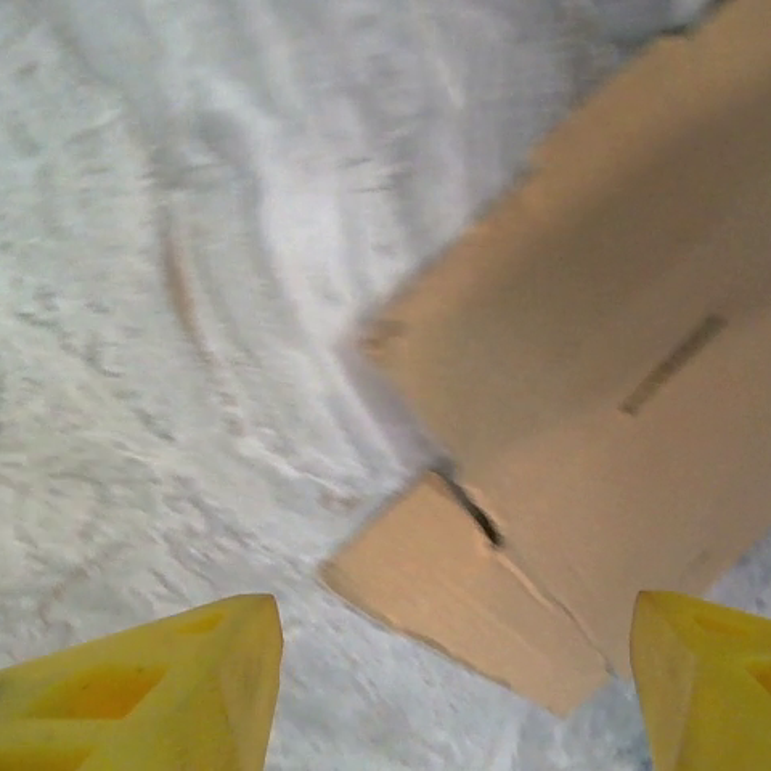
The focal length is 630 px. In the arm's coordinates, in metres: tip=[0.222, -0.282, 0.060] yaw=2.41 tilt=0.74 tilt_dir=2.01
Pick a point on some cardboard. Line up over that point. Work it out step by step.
Cardboard: pixel (717, 248)
Spot straight below the gripper: (297, 453)
Gap right in the picture ≈ 0.133 m
Gap up in the picture ≈ 0.000 m
Picture right, in the arm's axes = (cos(yaw), sin(yaw)) = (cos(2.41), sin(2.41)) = (-0.744, 0.668)
Picture up, in the arm's axes = (-sin(yaw), cos(yaw)) = (-0.668, -0.744)
Move = gap right × picture right + gap up × picture up = 0.133 × (-0.744, 0.668) + 0.000 × (-0.668, -0.744) = (-0.099, 0.089) m
Goal = tip + move = (0.222, -0.282) + (-0.099, 0.089) = (0.123, -0.193) m
Distance to move = √((-0.099)² + 0.089²) = 0.133 m
Lined up to begin with (within 0.02 m)? 0.133 ≥ 0.02, so no
